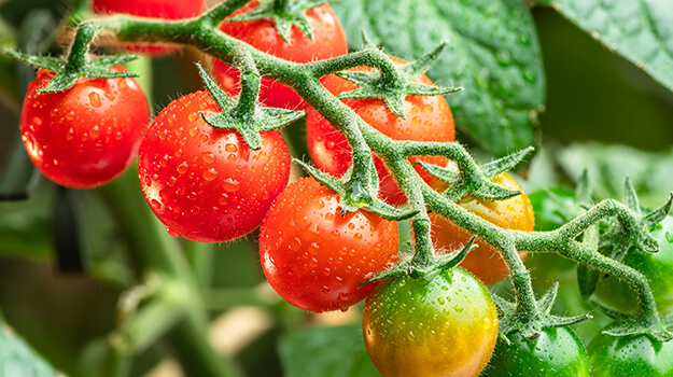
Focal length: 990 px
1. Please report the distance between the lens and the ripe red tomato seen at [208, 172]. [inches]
Depth: 7.1 inches.
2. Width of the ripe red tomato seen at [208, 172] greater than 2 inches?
No.
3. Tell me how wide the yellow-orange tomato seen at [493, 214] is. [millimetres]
About 22 millimetres, judging by the image.
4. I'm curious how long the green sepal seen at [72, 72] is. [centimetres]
Around 2.6 centimetres, longest side.
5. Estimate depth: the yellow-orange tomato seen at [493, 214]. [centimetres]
The camera is 18.9 centimetres from the yellow-orange tomato seen at [493, 214].
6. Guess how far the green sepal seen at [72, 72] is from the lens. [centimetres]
It's roughly 19.5 centimetres from the lens.
